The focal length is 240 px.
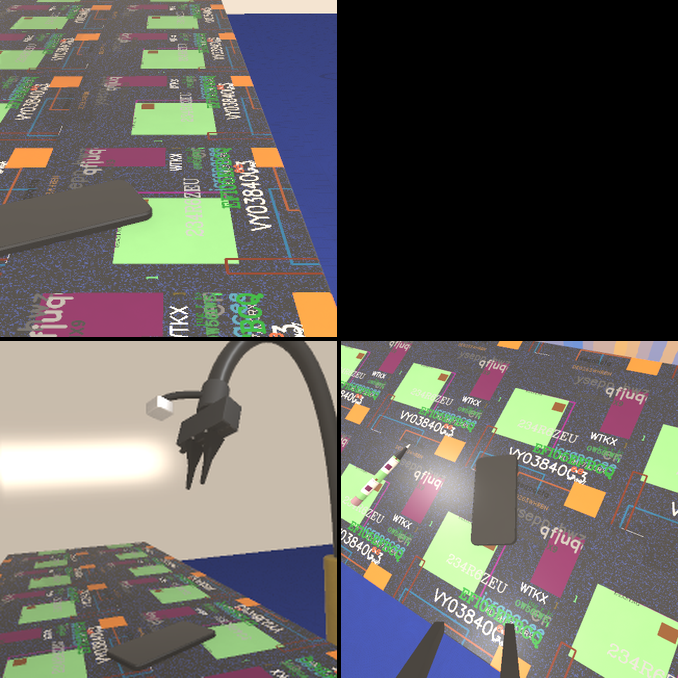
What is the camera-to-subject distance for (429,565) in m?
0.38

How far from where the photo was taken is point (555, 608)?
31.5cm

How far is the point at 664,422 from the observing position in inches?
13.56

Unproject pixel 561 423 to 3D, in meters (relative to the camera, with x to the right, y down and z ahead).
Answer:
(0.087, -0.143, 0.389)

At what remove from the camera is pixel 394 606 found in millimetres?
1242

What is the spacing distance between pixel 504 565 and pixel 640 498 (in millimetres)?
217

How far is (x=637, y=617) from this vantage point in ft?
0.94

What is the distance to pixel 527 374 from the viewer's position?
436mm

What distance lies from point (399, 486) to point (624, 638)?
42.5cm

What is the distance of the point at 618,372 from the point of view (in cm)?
38.8

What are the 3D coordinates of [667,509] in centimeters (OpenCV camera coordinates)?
(21.4, 0.0, 31.1)

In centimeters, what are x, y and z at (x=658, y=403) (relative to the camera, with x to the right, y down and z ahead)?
(23.0, -16.3, 35.5)

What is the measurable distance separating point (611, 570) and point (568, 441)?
206 mm

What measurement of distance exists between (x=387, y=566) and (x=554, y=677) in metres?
0.30

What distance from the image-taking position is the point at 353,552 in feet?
1.40

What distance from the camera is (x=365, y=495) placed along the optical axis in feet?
1.46
